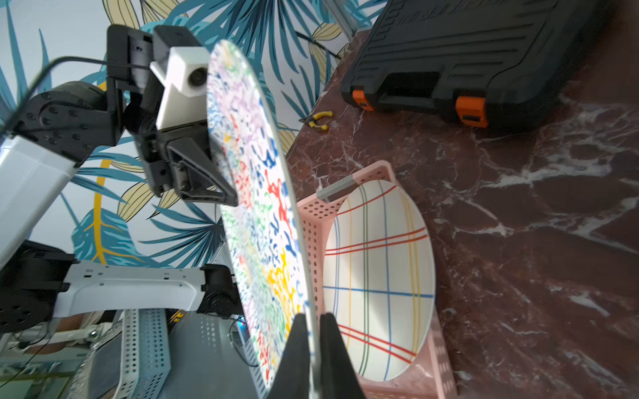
So is the surface at (575,55) further from the camera than 600 mm, would you say? Answer yes or no.
=> no
Find the depth of the surface at (278,371). Measure in mm.
=> 65 mm
Give me the range from the camera to the surface at (321,362). Measure in mm.
=> 75 mm
